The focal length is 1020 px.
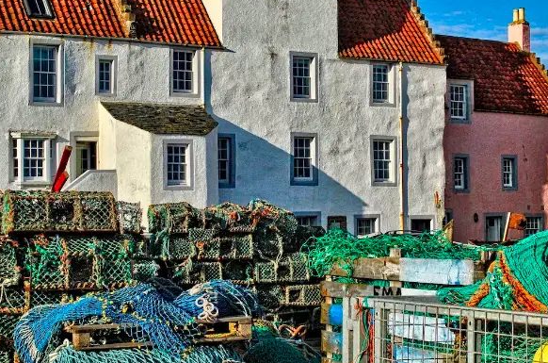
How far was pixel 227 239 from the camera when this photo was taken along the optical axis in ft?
50.8

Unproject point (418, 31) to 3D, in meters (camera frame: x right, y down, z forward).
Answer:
(4.86, -5.03, 34.21)

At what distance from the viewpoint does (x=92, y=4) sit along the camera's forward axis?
28.3 m

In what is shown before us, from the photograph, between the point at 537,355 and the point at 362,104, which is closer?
the point at 537,355

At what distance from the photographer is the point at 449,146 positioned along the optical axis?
3539cm

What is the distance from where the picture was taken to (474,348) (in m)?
5.74

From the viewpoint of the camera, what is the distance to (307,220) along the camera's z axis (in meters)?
31.1

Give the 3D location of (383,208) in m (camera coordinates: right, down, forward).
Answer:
(3.46, 0.86, 32.30)

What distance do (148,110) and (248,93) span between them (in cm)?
354

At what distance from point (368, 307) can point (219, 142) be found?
23307mm

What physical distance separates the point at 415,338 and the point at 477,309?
255 centimetres

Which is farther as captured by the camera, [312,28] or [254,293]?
[312,28]

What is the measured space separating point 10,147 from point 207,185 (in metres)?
5.18

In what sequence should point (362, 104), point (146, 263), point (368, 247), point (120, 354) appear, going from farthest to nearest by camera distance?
point (362, 104) → point (146, 263) → point (368, 247) → point (120, 354)

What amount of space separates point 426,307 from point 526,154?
107 feet

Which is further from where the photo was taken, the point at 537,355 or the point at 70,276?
the point at 70,276

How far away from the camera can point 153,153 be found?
26.3 meters

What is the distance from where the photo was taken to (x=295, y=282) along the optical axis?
16030mm

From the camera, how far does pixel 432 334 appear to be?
317 inches

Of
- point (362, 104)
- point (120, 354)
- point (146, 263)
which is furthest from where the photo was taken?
point (362, 104)

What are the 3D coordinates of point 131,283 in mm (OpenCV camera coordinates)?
(-1575, 1123, 11372)

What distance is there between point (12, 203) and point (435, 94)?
2379cm

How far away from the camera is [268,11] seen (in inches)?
1203
